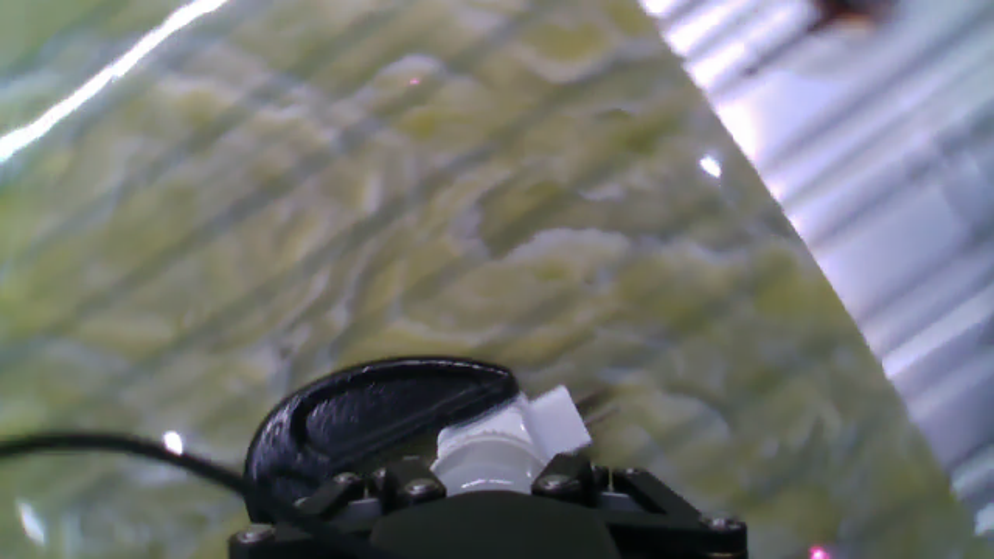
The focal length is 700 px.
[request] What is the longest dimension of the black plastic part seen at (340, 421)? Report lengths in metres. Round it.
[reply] ~0.11 meters.
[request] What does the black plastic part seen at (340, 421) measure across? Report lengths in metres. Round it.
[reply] ~0.04 meters.
